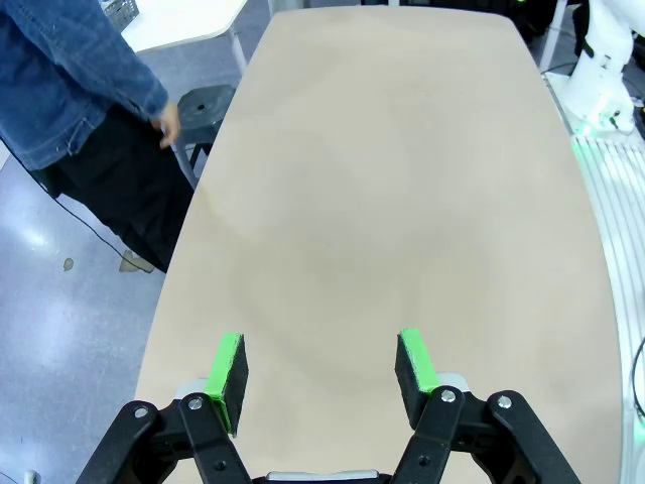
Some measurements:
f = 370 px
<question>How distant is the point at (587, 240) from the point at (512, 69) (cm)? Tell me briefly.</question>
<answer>Just about 39.1 cm.</answer>
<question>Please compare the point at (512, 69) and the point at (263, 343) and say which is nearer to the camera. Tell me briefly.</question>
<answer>The point at (263, 343), I think.</answer>
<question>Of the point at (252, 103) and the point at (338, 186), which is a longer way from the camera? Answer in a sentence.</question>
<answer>I think the point at (252, 103).</answer>
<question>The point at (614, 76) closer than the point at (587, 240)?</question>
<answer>no</answer>
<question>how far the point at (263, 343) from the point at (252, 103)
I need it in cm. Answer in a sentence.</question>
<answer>They're about 42.9 cm apart.</answer>
